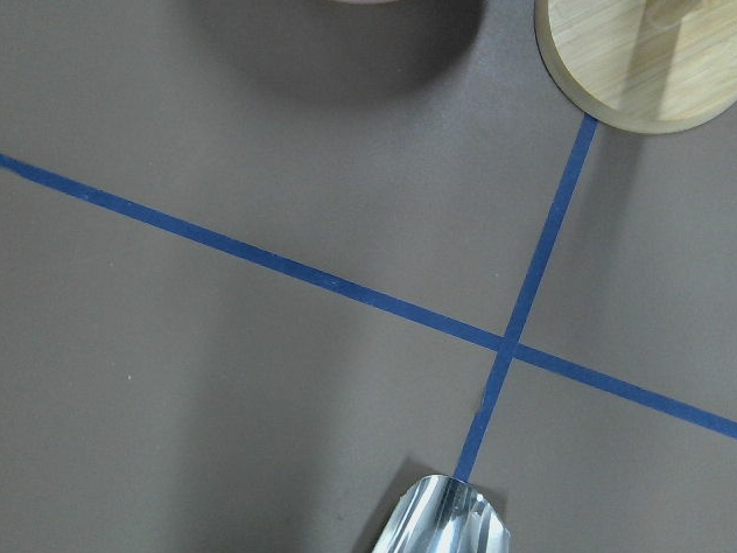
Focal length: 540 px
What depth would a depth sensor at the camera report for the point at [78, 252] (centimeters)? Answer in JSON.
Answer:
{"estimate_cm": 34.6}
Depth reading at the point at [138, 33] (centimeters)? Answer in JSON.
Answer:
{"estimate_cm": 35.1}
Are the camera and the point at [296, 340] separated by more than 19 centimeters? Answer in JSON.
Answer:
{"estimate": true}
